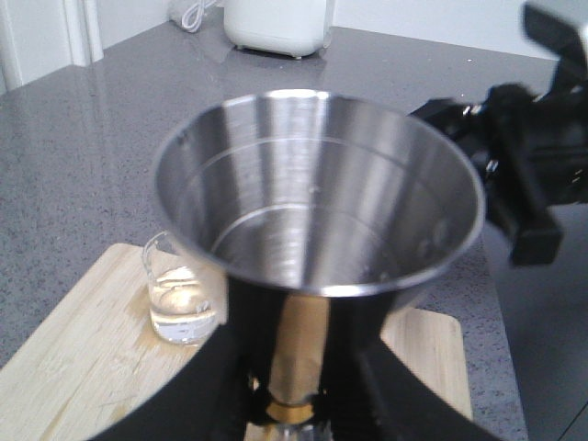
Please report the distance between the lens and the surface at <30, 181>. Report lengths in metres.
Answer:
0.465 metres.
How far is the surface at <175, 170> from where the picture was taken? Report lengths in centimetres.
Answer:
7.9 centimetres.
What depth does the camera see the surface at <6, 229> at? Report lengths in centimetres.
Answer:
40.2 centimetres.
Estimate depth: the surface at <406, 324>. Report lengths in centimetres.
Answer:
33.2 centimetres.
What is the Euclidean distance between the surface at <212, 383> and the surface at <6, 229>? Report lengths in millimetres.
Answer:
405 millimetres.
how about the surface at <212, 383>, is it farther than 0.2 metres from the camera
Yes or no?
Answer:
No.
